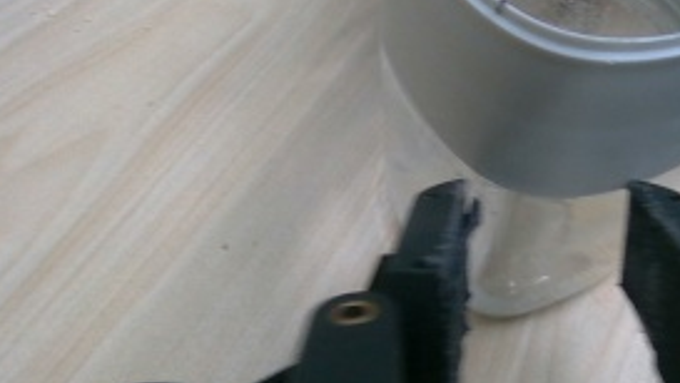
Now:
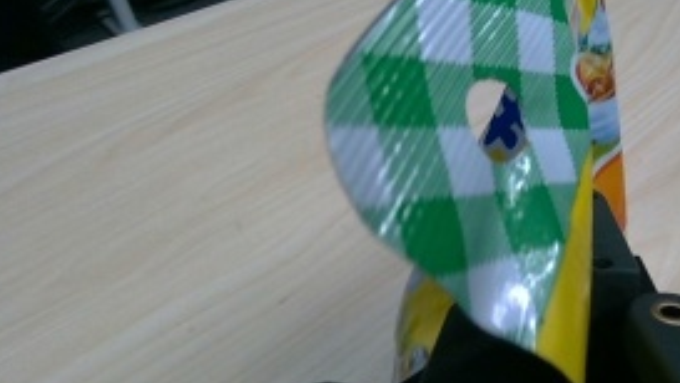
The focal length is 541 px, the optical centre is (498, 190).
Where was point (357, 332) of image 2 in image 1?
out of view
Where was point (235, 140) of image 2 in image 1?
out of view
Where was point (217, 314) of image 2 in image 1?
out of view
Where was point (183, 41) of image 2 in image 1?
out of view
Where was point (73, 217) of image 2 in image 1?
out of view
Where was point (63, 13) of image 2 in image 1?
out of view
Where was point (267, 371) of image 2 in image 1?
out of view
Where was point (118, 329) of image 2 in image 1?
out of view
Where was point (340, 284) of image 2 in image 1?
out of view
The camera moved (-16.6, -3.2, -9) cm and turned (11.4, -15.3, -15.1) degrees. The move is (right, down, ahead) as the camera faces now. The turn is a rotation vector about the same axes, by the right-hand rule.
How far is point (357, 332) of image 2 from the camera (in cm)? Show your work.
In image 1: out of view, so can't triangulate
Depth by eye ≈ 23.9 cm
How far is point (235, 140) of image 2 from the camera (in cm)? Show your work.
In image 1: out of view, so can't triangulate
Depth by eye ≈ 31.3 cm
